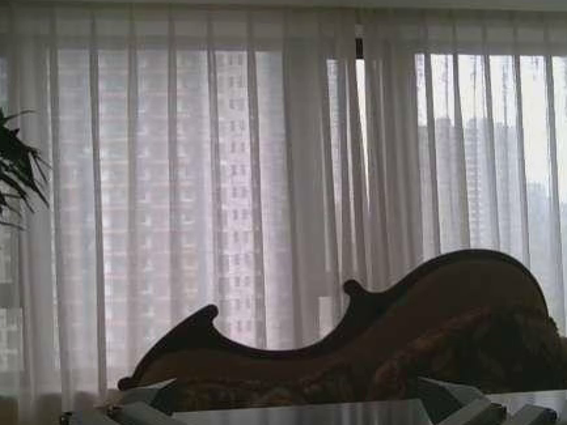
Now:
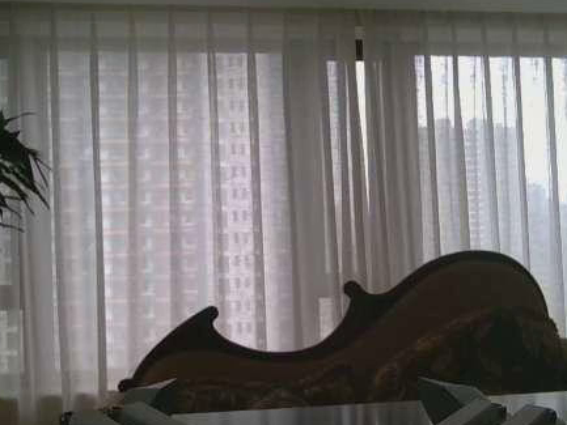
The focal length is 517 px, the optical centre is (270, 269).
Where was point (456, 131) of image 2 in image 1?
[456, 130]
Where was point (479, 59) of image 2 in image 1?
[480, 58]
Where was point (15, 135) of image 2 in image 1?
[14, 133]
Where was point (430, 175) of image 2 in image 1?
[430, 174]
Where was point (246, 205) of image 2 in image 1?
[246, 204]
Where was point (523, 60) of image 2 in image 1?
[523, 59]
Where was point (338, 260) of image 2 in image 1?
[338, 259]
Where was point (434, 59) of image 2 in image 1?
[434, 58]
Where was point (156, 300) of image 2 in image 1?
[156, 298]
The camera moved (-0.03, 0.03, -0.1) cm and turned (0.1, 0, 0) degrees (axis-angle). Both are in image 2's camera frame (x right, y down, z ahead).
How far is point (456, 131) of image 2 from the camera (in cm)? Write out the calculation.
Match in image 1: (456, 130)
Lens distortion: small
Corrected for the turn = (456, 130) rotated by (-0.1, 0, 0) degrees = (456, 131)
Disparity in x = 456 - 456 = 0 px, too small to triangulate
Estimated depth: about 268.6 cm
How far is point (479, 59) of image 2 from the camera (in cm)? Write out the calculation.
Match in image 1: (480, 58)
Lens distortion: small
Corrected for the turn = (480, 58) rotated by (-0.1, 0, 0) degrees = (480, 59)
Disparity in x = 480 - 479 = 1 px, too small to triangulate
Estimated depth: about 271.3 cm
